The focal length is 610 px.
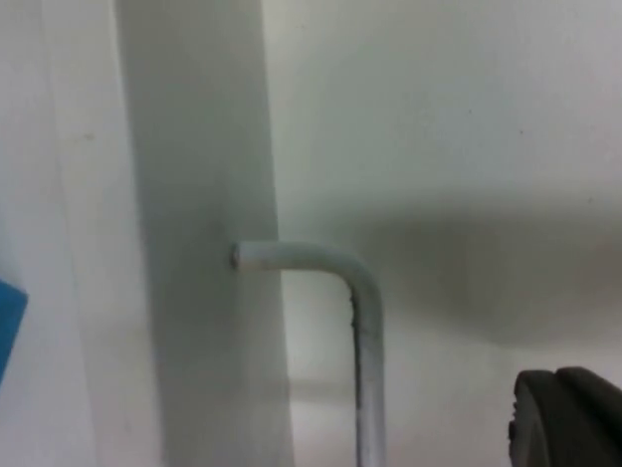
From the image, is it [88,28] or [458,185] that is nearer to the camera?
[88,28]

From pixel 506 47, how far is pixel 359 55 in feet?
0.108

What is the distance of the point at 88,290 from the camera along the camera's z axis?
3.63 inches

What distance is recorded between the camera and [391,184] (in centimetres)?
14.8

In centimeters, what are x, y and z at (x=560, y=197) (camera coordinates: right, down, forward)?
(5.5, -0.8, 13.6)

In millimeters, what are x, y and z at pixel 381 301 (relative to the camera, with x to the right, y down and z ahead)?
(18, 17, 153)

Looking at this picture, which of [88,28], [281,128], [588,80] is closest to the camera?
[88,28]

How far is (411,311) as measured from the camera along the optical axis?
0.151 meters

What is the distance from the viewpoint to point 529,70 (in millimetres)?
134

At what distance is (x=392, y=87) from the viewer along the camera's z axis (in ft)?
0.473

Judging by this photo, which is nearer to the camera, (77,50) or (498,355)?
(77,50)

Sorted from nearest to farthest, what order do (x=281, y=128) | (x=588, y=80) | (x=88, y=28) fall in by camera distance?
(x=88, y=28) < (x=588, y=80) < (x=281, y=128)

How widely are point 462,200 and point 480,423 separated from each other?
0.180 feet

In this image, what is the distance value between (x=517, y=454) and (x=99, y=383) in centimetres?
7.7

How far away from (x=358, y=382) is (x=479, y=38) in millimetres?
88

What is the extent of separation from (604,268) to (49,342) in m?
0.160

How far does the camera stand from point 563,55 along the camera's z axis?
131mm

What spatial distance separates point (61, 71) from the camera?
8.8cm

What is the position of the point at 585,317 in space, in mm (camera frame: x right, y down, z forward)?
(62, 19, 137)

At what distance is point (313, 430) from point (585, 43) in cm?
11.5

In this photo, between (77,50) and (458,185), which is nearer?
(77,50)

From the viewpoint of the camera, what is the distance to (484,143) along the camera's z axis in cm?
13.9

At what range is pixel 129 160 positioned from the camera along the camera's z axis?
0.087 metres
